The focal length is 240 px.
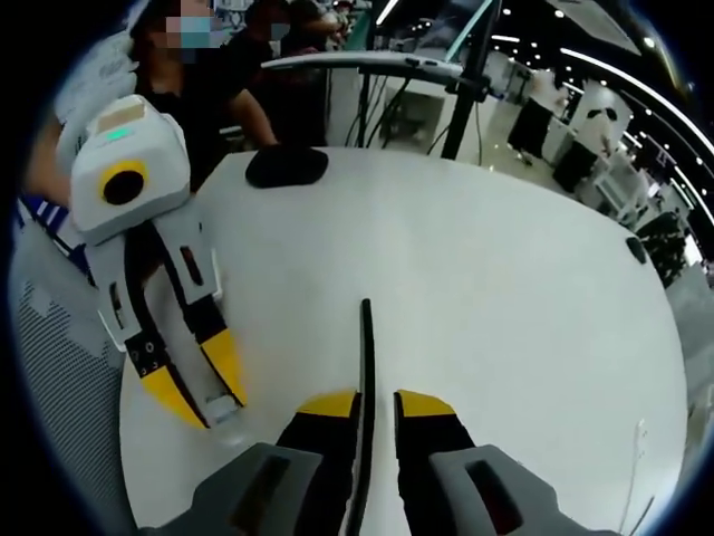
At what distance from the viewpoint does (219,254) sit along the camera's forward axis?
0.19 metres

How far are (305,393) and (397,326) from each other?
82 millimetres

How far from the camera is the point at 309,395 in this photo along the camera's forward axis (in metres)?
0.14

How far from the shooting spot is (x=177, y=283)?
0.346 feet

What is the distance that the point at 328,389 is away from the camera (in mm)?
141

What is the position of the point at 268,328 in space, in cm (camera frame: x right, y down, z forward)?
(-7.2, 3.8, 15.9)

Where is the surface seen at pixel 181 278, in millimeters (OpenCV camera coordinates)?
(-107, 1, 106)

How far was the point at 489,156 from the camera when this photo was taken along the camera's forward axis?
222.5cm

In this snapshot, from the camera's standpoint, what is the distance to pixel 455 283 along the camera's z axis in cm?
19.8

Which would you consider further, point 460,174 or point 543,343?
point 460,174

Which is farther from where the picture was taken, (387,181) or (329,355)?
(387,181)

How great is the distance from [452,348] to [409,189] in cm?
19.1

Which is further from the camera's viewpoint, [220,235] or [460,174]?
[460,174]

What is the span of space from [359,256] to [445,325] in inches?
3.63

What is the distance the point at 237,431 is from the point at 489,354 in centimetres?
19.4

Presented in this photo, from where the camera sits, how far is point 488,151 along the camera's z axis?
2320mm

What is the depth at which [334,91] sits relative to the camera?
1.07m

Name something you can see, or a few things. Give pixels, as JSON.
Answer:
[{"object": "cable", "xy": [364, 334]}]
